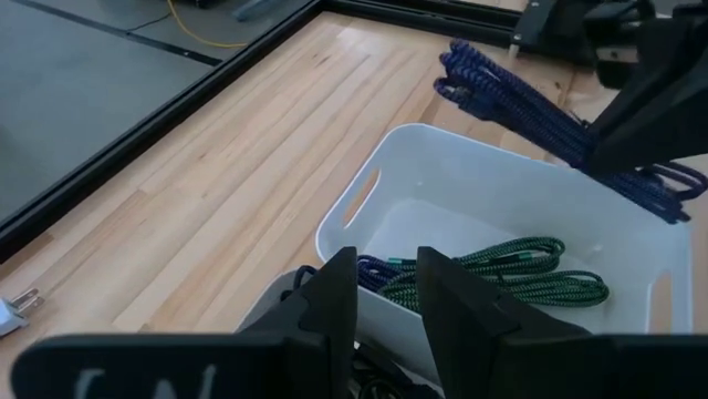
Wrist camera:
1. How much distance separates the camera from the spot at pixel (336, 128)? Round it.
40cm
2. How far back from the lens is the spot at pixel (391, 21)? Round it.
54cm
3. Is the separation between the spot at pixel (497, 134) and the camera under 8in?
no
